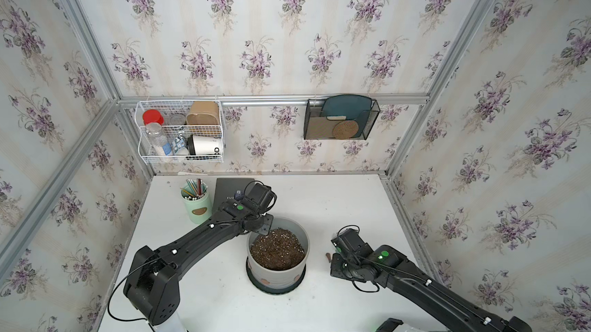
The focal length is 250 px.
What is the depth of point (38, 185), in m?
0.65
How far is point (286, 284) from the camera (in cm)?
81.6
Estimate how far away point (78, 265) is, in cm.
78.4
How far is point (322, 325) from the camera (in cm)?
81.2
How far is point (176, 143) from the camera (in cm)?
94.0
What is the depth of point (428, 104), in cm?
96.6
